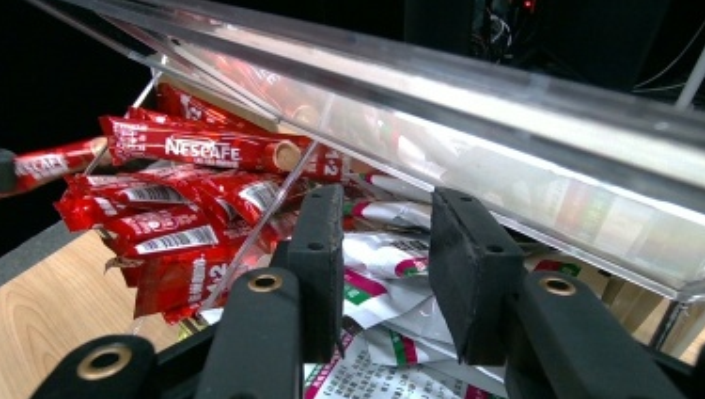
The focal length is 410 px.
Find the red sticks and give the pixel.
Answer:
(173,202)

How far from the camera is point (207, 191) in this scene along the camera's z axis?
167 mm

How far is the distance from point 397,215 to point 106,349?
11.9cm

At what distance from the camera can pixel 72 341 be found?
38.3 centimetres

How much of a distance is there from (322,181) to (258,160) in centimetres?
3.5

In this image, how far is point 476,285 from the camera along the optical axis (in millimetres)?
74

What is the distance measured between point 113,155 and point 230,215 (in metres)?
0.091

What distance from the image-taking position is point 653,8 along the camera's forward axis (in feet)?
3.985

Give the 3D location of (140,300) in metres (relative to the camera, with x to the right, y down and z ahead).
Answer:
(-0.080, 0.038, 0.154)

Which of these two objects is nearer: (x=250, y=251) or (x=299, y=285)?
(x=299, y=285)

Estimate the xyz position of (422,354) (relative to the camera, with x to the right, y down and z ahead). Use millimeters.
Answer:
(24, 54, 140)

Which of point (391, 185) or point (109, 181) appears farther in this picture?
point (109, 181)

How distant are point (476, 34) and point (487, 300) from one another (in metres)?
1.779

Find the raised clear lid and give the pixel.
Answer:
(484, 113)

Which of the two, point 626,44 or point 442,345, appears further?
point 626,44

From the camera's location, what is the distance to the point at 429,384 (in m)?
0.137

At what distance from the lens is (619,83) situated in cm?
140.9

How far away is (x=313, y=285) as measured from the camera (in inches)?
2.98

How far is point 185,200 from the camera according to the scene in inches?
7.89
